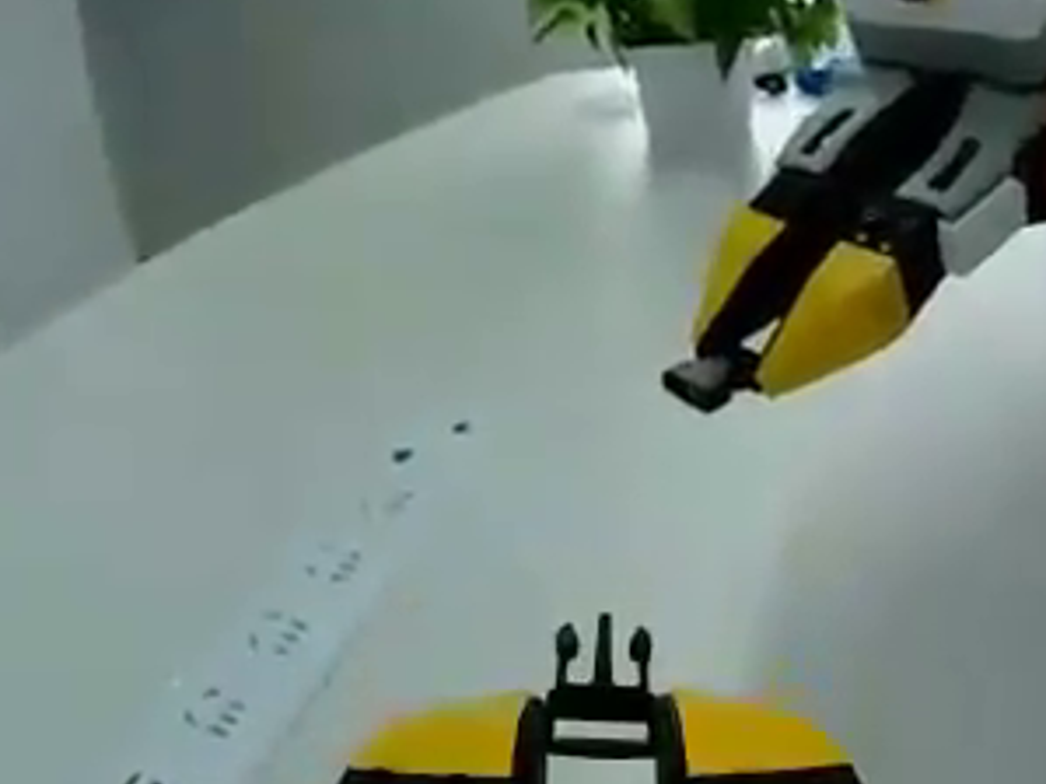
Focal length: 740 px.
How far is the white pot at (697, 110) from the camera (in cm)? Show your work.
Real span ≈ 12.8 cm
Opposite edges: (641, 108), (750, 108)
Span in the image = 750 − 641 = 109 px
Distance = focal length × real span ÷ span in the image = 740 × 12.8 ÷ 109 = 86.9 cm
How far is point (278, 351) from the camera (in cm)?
48.3
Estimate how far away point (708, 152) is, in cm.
81.3
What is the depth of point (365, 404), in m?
0.404
